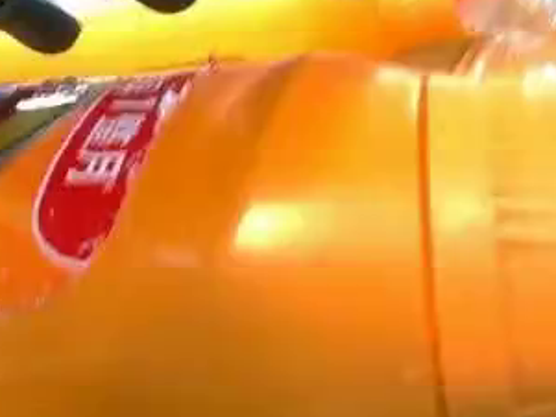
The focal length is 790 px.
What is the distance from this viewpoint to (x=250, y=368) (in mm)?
118

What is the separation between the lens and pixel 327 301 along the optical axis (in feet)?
0.387

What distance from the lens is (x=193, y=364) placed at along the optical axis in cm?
11.9

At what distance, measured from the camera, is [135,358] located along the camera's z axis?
120mm

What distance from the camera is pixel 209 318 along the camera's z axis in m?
0.118

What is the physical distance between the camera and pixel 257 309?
0.386ft

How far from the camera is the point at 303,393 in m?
0.118

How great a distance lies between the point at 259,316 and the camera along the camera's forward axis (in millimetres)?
117
